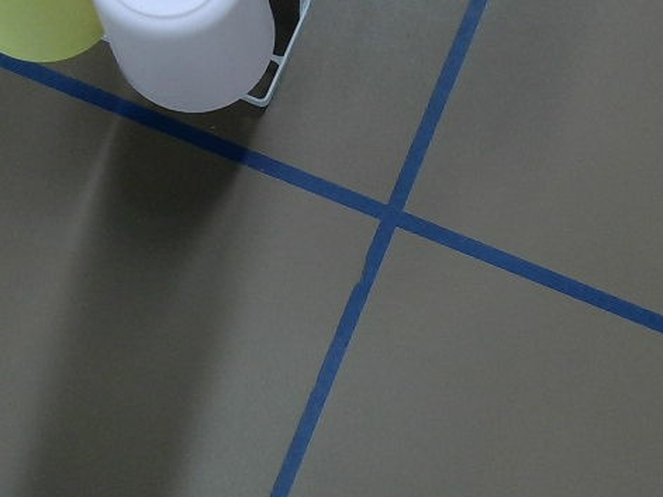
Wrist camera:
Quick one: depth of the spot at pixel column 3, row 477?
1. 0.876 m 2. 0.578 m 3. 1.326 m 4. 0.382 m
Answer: 4
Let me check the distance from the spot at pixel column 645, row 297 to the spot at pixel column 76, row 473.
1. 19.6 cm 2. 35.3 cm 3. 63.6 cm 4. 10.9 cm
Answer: 2
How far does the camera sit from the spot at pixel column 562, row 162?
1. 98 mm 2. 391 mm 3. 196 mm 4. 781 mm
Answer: 2
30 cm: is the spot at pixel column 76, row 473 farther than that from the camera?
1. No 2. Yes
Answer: 2
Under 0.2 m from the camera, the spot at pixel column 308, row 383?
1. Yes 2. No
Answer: 2
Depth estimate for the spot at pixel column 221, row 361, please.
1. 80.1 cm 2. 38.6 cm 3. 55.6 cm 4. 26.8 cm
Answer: 2
